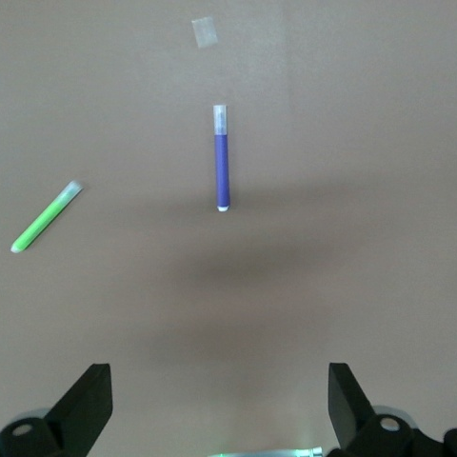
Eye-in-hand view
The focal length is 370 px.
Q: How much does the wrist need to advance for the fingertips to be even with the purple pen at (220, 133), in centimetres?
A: Looking down the gripper's axis, the fingertips are behind the purple pen at (220, 133) by 30.7cm.
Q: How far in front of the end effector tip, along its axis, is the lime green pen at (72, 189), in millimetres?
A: The forward offset of the lime green pen at (72, 189) from the gripper's fingertips along the gripper's pointing direction is 325mm.
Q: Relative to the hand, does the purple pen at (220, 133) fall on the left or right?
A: Relative to my fingers, the purple pen at (220, 133) is on my left.
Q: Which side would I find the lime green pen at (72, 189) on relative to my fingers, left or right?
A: Compared with the jaws, the lime green pen at (72, 189) is off to the left.
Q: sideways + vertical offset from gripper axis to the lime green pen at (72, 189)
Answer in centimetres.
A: The alignment correction needed for the lime green pen at (72, 189) in the tool frame is 21.4cm to the left and 9.0cm up.
